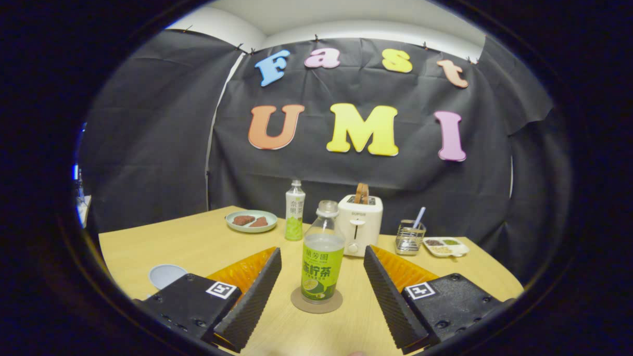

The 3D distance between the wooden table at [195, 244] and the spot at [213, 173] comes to sixty-four centimetres.
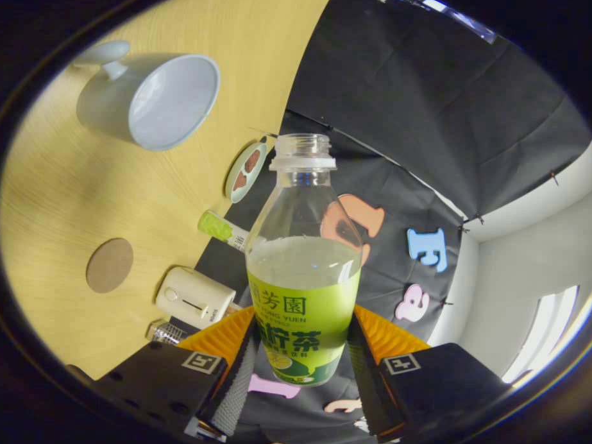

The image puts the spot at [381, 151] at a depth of ninety-two centimetres.
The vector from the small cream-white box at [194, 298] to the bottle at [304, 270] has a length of forty centimetres.
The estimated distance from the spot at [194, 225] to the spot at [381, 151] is ninety-one centimetres.
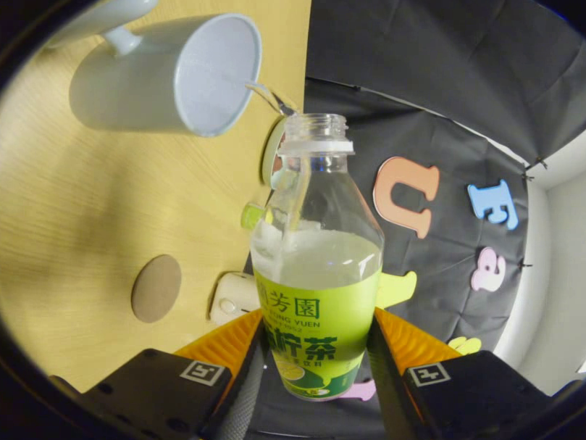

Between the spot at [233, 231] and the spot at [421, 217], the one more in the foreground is the spot at [233, 231].
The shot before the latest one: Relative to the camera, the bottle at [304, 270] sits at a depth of nine centimetres.
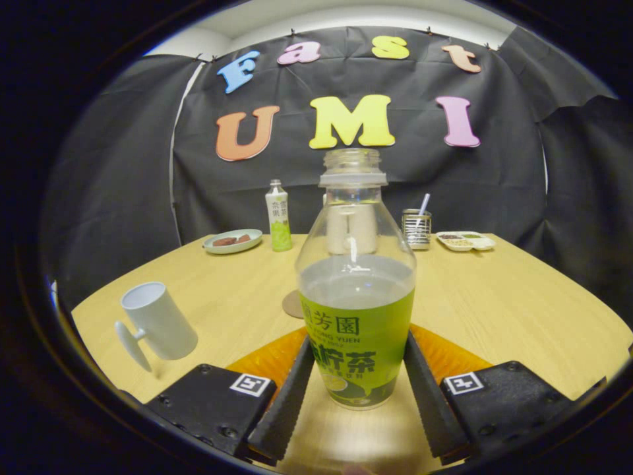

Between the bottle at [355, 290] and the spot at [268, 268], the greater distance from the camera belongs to the spot at [268, 268].
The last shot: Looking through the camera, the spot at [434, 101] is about fifty-five centimetres away.
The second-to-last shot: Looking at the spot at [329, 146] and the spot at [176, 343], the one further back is the spot at [176, 343].
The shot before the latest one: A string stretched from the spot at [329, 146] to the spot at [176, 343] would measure fifty-one centimetres.
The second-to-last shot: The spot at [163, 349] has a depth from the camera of thirty-two centimetres.
